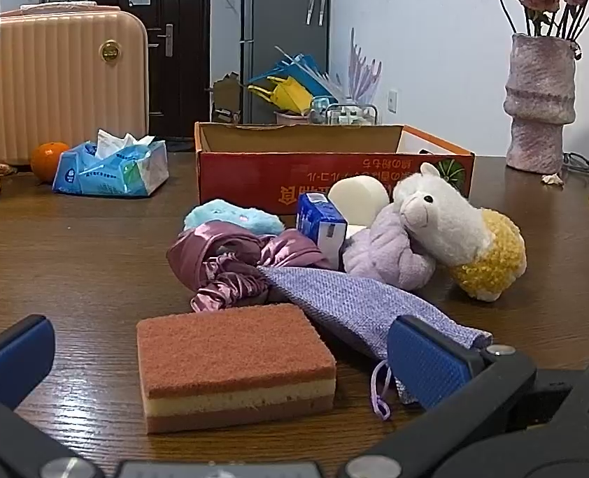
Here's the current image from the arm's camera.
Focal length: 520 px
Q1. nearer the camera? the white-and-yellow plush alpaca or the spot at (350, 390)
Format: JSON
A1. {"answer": "spot at (350, 390)"}

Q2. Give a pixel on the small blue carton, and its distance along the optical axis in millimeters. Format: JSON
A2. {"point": [320, 221], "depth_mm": 415}

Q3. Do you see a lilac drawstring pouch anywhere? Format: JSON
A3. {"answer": true}

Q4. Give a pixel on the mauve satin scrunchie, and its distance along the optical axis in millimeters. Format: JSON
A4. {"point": [226, 270], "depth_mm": 354}

